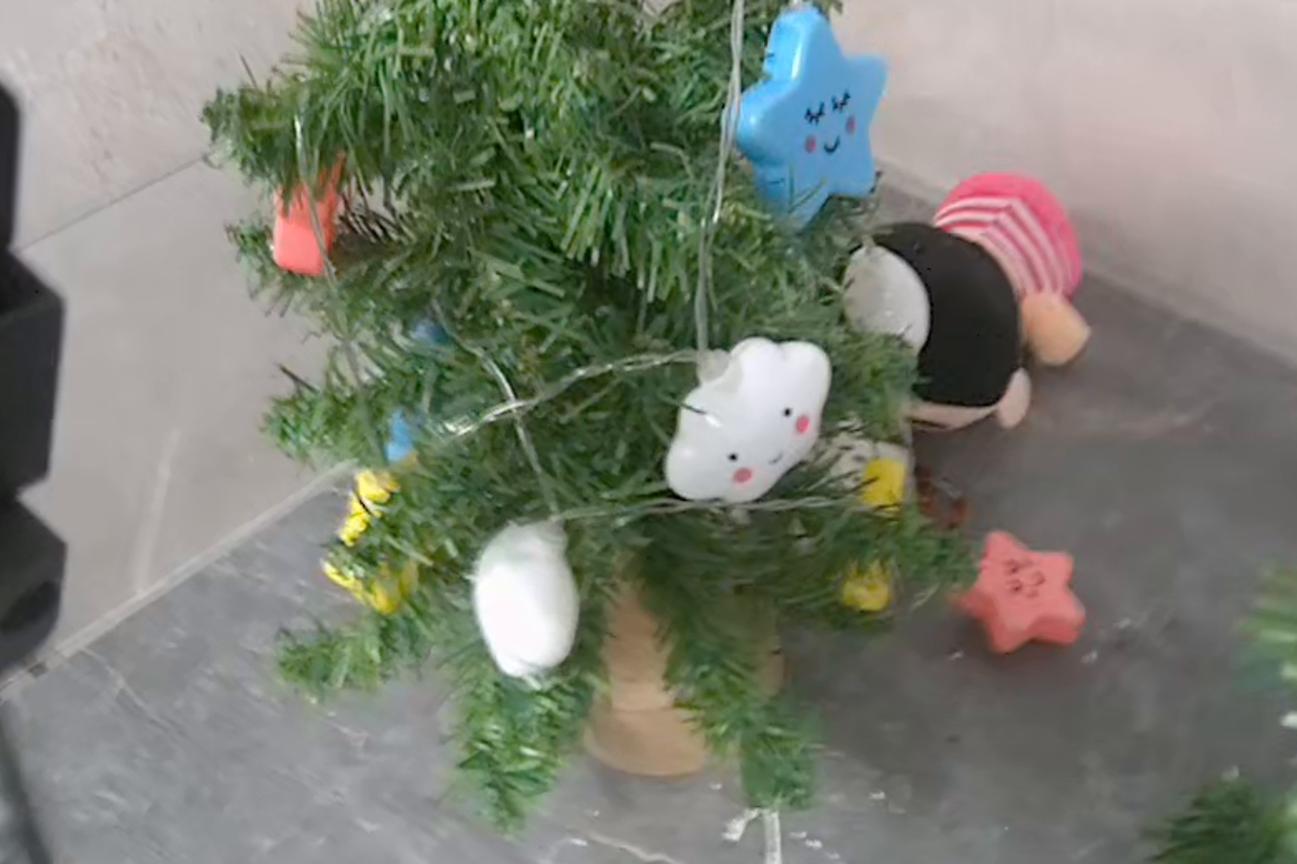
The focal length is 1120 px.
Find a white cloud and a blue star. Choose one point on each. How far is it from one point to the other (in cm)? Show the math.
White cloud: pixel (750, 412), depth ~ 30.9 cm
Blue star: pixel (805, 112), depth ~ 33.0 cm
Offset in the image plane ~ 8.7 cm
Depth offset = 33.0 - 30.9 = 2.1 cm
Total distance = sqrt(offset in the image plane**2 + depth offset**2) = sqrt(8.7**2 + 2.1**2) = 8.9 cm
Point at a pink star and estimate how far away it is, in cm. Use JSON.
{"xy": [1021, 590], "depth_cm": 51.0}
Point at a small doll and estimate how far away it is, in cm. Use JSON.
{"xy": [974, 312], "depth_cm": 56.7}
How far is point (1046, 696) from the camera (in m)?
0.493
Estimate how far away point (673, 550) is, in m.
0.399
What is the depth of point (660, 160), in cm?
31.5
